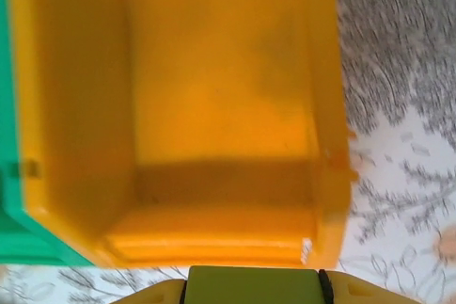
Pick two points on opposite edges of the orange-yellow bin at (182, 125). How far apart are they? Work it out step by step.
Real span ≈ 11.7 cm
Edge pixels: (18, 98), (341, 98)
Span in the image = 341 - 18 = 323 px
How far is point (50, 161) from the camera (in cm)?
14.1
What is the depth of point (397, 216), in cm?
19.4
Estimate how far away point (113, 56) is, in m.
0.185
